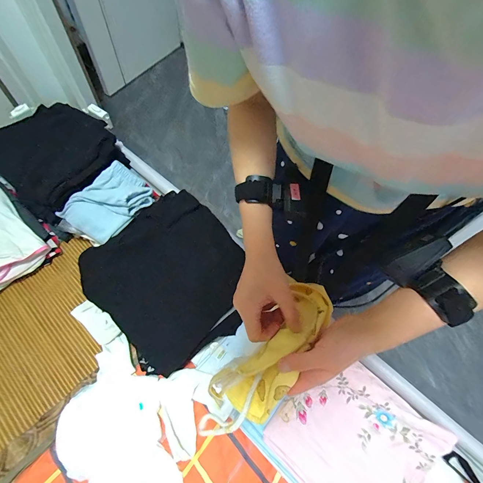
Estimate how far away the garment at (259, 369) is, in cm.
36.0
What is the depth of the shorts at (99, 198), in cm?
68.8
